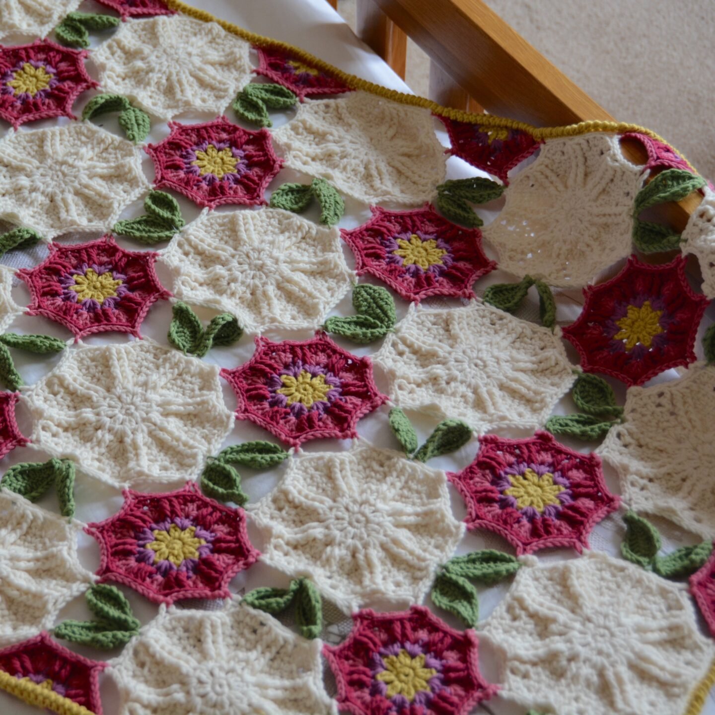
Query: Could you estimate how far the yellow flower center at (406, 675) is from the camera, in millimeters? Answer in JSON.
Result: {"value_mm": 638}
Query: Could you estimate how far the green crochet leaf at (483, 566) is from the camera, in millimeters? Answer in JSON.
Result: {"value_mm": 667}
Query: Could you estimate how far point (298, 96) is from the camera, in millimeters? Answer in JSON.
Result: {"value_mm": 868}
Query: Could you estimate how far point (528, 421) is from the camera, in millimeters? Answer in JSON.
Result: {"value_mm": 724}
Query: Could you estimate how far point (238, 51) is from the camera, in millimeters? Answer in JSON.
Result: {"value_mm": 885}
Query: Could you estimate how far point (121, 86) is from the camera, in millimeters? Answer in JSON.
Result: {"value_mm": 862}
